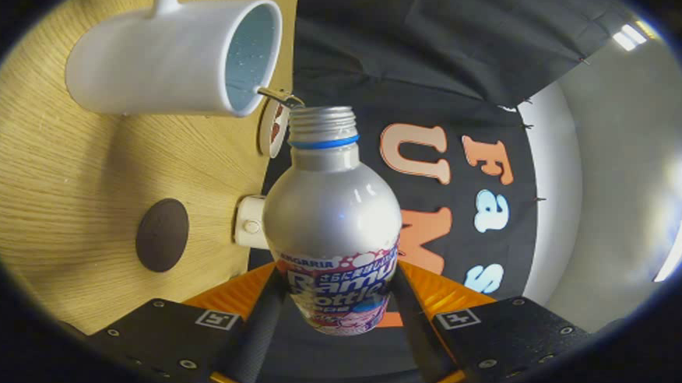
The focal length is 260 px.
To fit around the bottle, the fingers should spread 6.0 cm.
